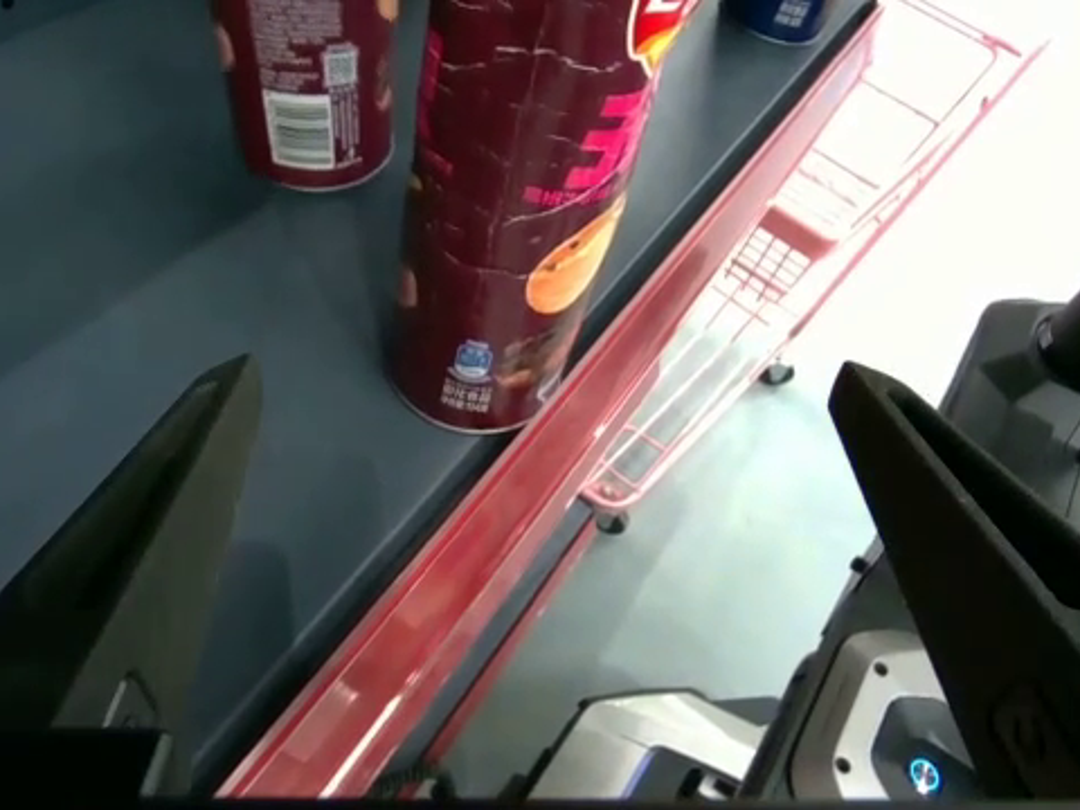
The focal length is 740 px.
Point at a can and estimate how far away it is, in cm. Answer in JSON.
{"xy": [538, 66], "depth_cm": 15.5}
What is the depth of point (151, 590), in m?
0.085
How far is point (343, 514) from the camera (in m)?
0.241
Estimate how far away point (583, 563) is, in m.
1.261
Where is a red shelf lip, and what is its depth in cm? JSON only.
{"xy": [329, 743], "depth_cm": 22.0}
